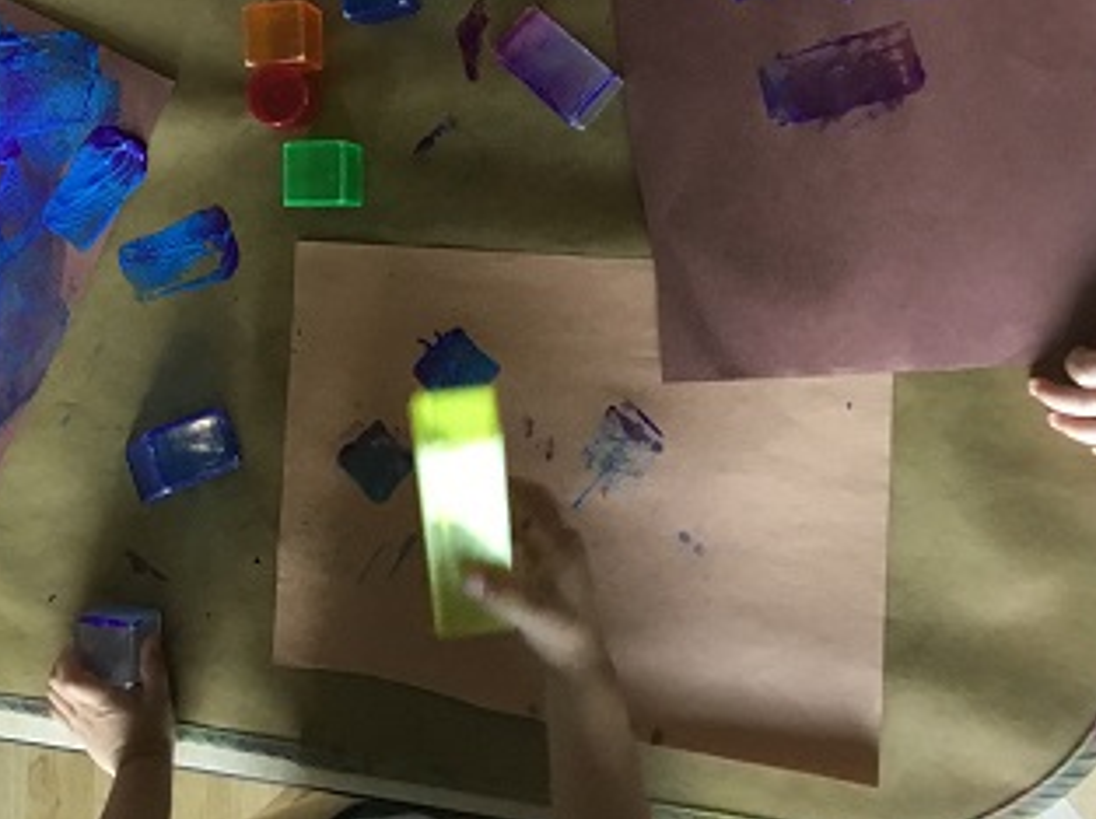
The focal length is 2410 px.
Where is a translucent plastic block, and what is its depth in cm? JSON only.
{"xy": [460, 498], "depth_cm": 109.4}
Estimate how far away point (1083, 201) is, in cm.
106.5
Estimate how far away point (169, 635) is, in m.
1.168
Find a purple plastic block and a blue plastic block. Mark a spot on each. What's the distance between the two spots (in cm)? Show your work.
Purple plastic block: at (558, 68), depth ~ 113.1 cm
Blue plastic block: at (183, 456), depth ~ 116.3 cm
Difference in the image plane ~ 25.8 cm
Depth difference = 116.3 - 113.1 = 3.2 cm
Distance = sqrt(difference in the image plane**2 + depth difference**2) = sqrt(25.8**2 + 3.2**2) = 26.0 cm
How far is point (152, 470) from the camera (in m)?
1.167
